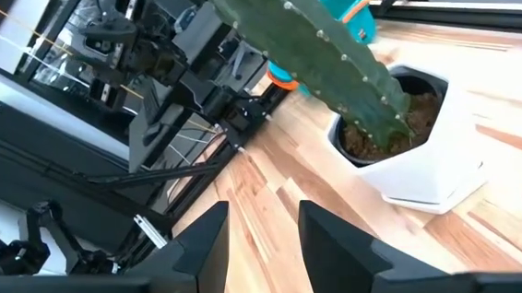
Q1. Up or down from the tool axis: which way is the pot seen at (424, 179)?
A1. Down.

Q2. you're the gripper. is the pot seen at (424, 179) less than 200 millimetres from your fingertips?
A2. No.

